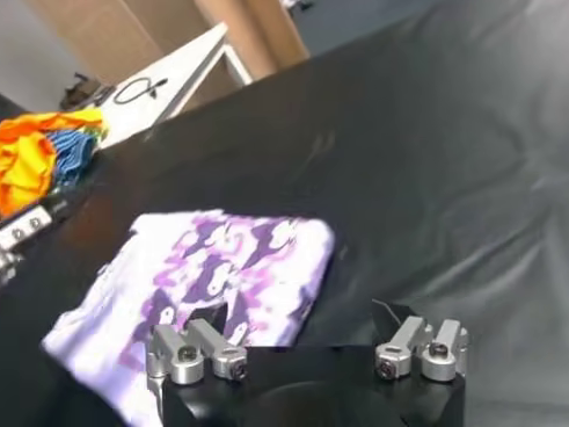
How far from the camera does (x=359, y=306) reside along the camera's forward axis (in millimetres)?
262

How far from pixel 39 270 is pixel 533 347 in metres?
0.702

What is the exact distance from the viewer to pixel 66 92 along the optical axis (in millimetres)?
3451

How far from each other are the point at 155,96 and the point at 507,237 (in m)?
0.964

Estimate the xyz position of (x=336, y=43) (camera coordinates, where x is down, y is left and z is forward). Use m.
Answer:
(-1.235, -0.379, 2.794)

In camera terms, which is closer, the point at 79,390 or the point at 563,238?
the point at 563,238

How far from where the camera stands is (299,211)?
367 millimetres

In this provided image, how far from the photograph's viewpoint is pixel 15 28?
11.197 feet

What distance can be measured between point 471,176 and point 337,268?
121 millimetres

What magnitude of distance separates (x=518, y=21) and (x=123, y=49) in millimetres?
2402

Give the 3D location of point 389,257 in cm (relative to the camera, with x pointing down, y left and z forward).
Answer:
(3.2, -7.6, 27.6)

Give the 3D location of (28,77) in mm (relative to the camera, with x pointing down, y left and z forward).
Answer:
(-1244, 2344, 3459)

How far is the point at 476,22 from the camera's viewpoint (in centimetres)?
41.9

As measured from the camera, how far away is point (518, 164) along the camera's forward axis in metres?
0.270

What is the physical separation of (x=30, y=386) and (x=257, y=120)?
0.434m

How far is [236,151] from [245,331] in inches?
11.95

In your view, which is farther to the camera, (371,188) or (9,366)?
(9,366)

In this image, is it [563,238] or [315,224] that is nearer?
[563,238]

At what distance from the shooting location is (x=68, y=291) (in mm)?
523

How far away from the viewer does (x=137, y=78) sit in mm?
1370

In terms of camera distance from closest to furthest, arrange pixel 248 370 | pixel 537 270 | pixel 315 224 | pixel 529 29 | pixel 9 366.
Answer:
1. pixel 248 370
2. pixel 537 270
3. pixel 315 224
4. pixel 529 29
5. pixel 9 366

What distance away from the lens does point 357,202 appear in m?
0.333

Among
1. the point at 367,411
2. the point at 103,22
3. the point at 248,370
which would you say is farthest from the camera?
the point at 103,22
